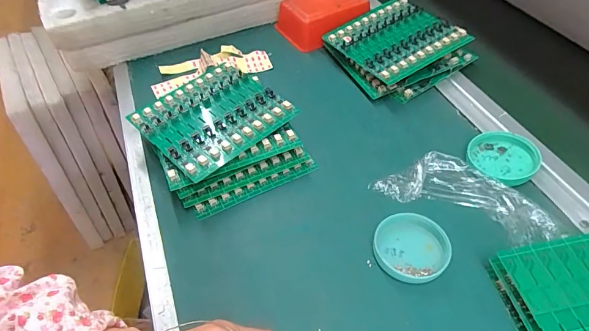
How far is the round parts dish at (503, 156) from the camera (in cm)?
38.0
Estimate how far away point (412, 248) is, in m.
0.32
